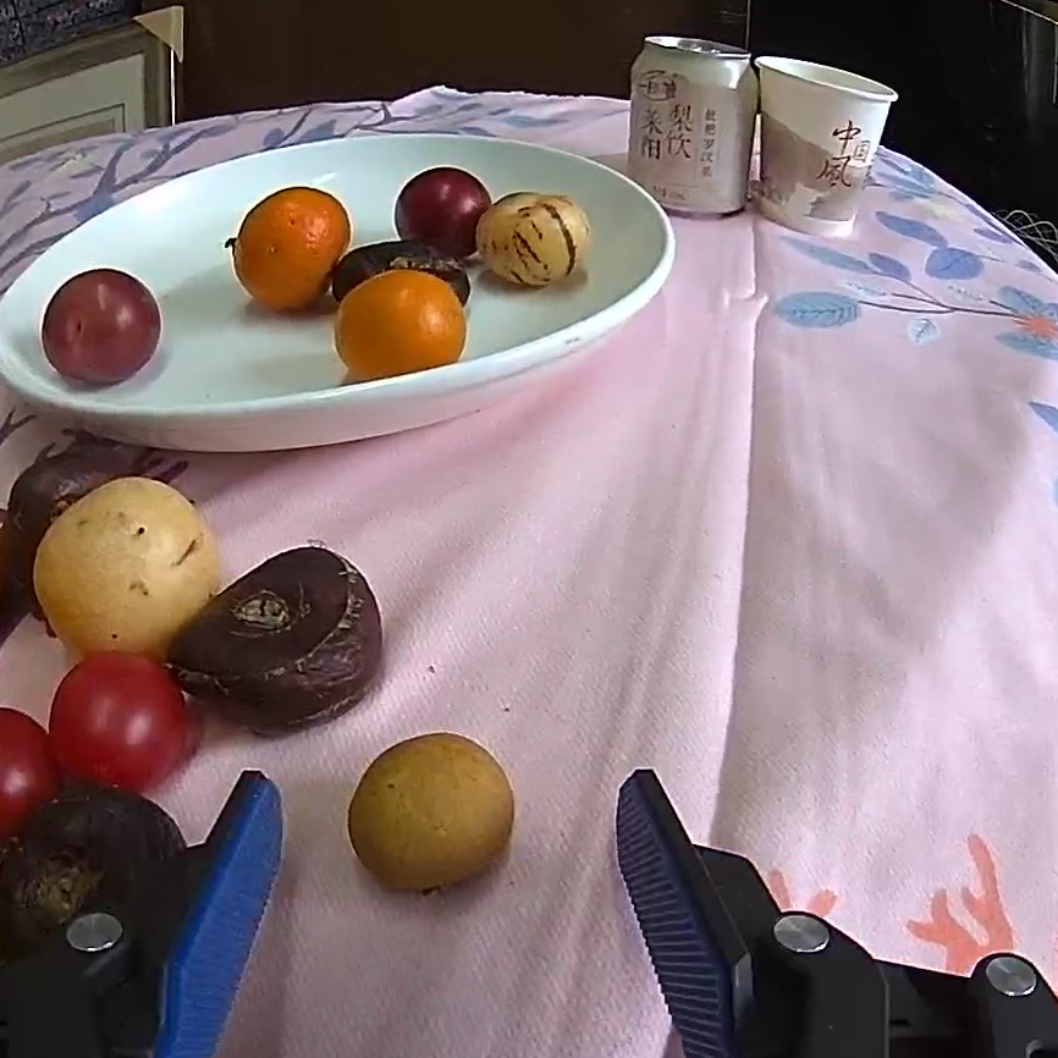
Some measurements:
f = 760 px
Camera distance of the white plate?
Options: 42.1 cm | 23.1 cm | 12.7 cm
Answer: 23.1 cm
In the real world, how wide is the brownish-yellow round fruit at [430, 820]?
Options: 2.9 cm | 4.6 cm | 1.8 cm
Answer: 2.9 cm
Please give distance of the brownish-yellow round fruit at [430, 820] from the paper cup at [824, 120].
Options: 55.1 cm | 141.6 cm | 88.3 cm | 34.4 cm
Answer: 34.4 cm
